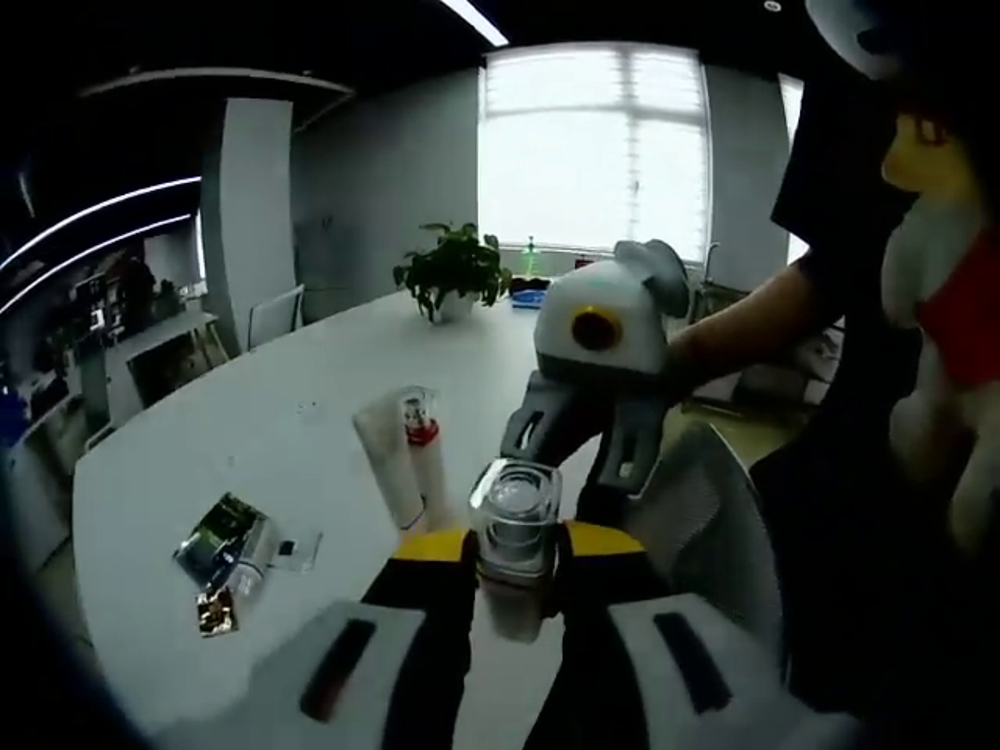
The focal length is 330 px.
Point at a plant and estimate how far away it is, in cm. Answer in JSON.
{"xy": [453, 271], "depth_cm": 97.7}
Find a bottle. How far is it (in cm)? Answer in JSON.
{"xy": [514, 525], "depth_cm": 10.4}
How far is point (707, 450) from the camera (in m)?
0.277
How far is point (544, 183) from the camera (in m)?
2.188
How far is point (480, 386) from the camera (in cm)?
69.7
